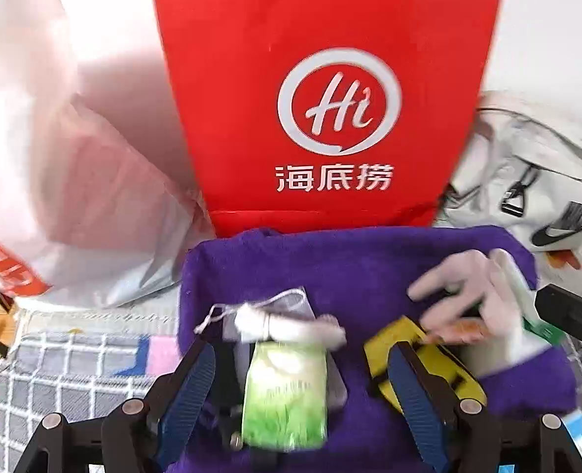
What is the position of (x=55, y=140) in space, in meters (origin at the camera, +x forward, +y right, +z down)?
(0.135, -0.141, -0.062)

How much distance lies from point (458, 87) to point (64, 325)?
0.415 metres

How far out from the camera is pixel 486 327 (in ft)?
0.604

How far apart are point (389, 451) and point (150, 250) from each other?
10.02 inches

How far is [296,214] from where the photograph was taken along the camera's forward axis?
27.5 cm

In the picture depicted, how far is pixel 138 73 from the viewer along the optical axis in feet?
0.815

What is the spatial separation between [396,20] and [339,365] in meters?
0.254

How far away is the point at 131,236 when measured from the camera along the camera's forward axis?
8.61 inches

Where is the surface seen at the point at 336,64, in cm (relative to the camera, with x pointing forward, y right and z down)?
(17.0, 2.7, -11.0)

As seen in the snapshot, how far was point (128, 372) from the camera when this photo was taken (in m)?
0.221

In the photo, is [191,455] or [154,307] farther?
[154,307]

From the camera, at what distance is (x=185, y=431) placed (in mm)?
74

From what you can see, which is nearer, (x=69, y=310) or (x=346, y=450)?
(x=346, y=450)

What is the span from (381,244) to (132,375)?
25.9 cm

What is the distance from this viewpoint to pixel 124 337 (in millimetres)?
241

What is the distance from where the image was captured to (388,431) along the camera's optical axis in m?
0.188

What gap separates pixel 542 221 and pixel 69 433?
416mm

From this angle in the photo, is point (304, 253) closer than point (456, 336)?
No

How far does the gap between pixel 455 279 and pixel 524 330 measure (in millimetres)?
81

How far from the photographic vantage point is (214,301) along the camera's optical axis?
252 millimetres

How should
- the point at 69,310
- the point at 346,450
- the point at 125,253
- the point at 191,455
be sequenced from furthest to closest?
the point at 69,310, the point at 125,253, the point at 346,450, the point at 191,455

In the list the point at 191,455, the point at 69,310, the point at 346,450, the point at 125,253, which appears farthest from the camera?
the point at 69,310

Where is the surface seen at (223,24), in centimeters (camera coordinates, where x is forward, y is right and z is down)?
(14.5, -4.1, -12.7)
